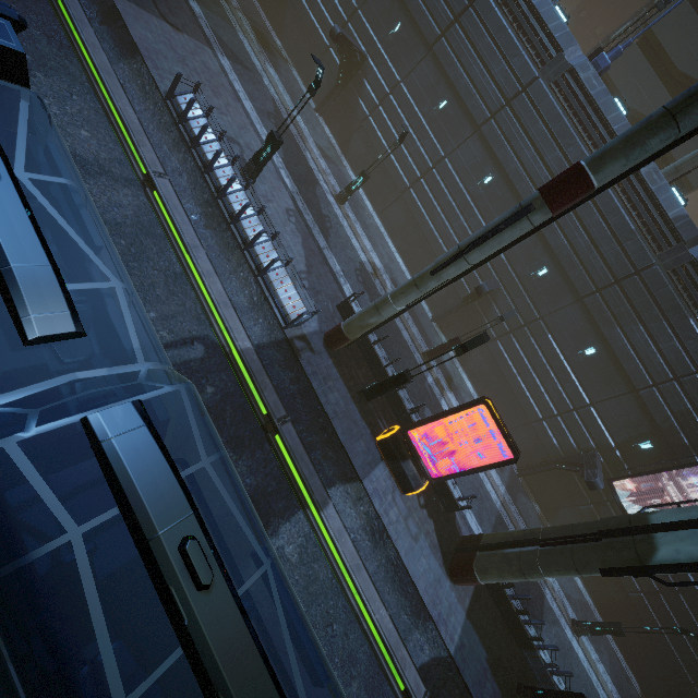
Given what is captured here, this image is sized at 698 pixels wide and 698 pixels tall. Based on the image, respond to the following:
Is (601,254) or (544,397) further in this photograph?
(544,397)

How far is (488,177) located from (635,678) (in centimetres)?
3406

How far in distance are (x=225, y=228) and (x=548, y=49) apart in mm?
20515

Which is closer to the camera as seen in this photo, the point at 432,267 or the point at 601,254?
the point at 432,267

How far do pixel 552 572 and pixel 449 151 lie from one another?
2299 centimetres

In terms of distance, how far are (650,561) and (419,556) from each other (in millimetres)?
7090

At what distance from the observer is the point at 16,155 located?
4.77 meters

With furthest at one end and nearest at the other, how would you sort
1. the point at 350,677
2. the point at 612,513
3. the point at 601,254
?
the point at 612,513 > the point at 601,254 > the point at 350,677

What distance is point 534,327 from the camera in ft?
71.6

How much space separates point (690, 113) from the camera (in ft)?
25.7

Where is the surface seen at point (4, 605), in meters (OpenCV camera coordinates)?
(-4.78, 3.57, 4.85)

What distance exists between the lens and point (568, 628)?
19484 millimetres

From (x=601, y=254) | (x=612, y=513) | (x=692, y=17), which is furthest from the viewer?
(x=692, y=17)

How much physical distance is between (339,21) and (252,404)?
27792 millimetres

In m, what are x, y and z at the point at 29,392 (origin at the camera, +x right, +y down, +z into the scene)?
(-3.46, 0.47, 3.78)

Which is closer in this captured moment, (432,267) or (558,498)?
(432,267)

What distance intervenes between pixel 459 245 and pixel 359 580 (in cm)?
1129

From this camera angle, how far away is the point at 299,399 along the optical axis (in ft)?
43.4

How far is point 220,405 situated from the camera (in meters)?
11.3

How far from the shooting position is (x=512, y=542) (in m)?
13.4

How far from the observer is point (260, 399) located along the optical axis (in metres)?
12.2

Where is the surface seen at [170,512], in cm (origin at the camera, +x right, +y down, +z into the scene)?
(-178, 163, 348)

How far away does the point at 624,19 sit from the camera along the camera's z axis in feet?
142
